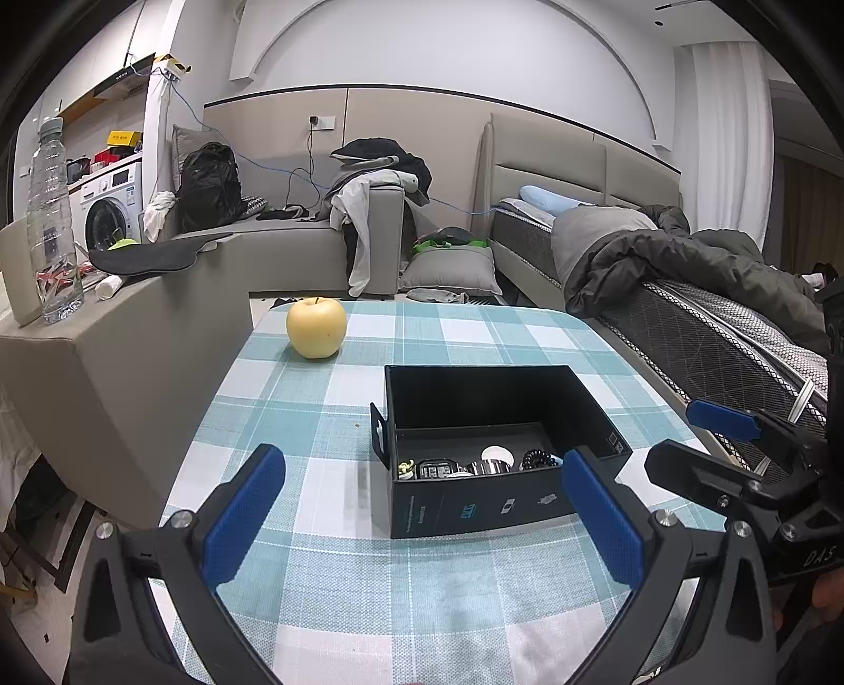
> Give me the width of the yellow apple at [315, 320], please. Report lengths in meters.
0.071 meters
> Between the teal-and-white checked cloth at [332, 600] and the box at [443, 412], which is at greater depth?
The box
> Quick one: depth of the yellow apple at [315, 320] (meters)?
0.351 meters
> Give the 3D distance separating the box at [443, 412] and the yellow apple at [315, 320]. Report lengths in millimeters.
178 millimeters
